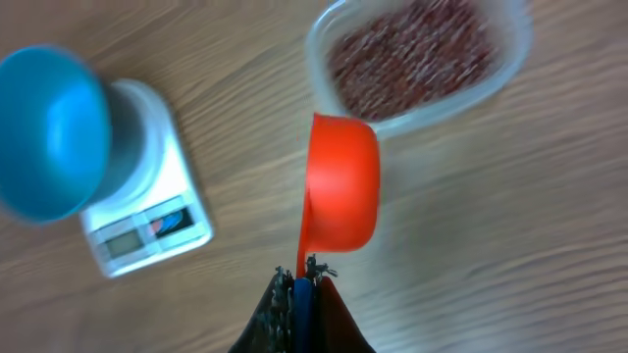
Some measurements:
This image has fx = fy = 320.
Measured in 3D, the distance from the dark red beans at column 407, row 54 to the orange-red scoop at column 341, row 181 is 20.8 cm.
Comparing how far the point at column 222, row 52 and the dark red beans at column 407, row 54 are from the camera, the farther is the point at column 222, row 52.
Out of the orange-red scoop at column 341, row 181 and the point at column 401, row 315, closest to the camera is the orange-red scoop at column 341, row 181.
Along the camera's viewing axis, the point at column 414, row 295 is 32.0 cm out.
